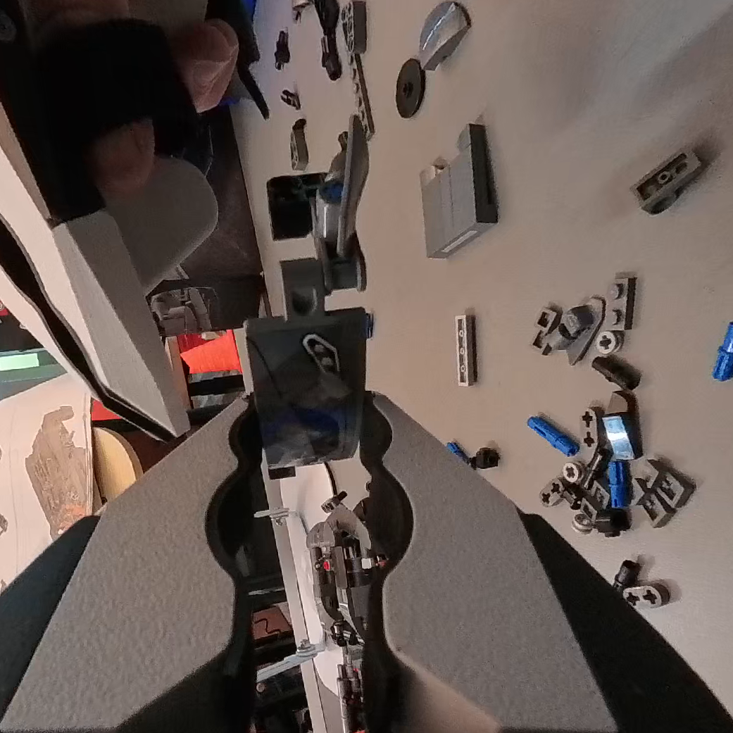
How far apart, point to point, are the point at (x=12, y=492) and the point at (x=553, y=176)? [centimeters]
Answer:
Looks like 48.8 cm.
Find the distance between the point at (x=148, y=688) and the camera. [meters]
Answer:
Approximately 0.059 m.
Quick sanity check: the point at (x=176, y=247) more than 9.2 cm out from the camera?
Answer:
yep
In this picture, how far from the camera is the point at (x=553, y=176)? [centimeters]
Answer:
I'd estimate 22.3 cm.
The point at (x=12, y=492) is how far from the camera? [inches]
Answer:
18.4 in or so.
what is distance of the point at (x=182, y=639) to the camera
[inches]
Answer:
It's 2.6 in away.
